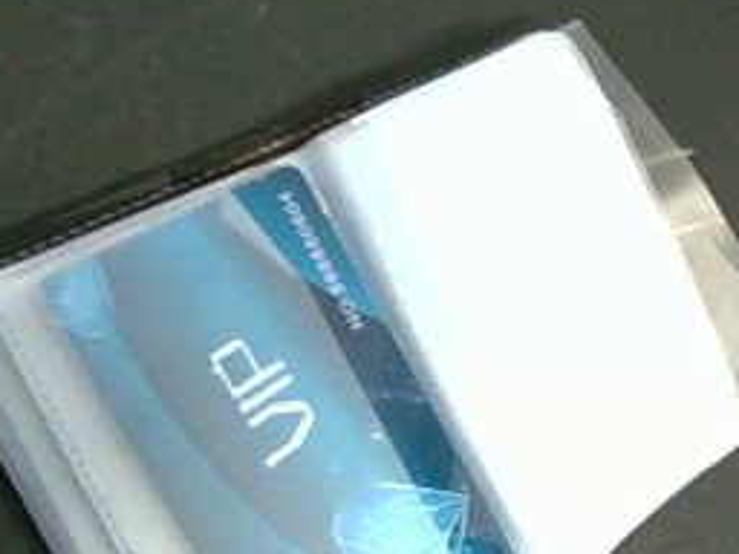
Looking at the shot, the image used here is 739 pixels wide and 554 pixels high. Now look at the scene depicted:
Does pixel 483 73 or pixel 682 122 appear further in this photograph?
pixel 682 122

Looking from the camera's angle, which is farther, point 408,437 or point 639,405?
point 639,405

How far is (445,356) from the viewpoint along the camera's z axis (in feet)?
0.669

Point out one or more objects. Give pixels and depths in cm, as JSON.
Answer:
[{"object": "blue credit card", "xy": [284, 457], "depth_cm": 18.3}]

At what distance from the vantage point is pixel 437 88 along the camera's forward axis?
21.2 cm

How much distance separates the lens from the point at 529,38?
0.224 meters

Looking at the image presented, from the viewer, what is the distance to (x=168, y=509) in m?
0.170

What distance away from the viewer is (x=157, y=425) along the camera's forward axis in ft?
0.566

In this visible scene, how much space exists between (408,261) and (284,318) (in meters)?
0.027

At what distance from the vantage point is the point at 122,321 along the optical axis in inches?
6.84

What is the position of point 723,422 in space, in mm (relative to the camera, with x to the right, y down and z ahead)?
(74, 30, 230)

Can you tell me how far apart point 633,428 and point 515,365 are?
0.030 meters

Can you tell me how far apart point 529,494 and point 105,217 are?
0.292ft

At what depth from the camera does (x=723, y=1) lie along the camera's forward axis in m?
0.289

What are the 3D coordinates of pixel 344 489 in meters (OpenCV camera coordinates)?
(-0.004, 0.035, 0.188)

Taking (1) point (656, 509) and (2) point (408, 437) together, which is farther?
(1) point (656, 509)

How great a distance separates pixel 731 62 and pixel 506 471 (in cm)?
13.9

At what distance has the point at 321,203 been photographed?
20.2 cm
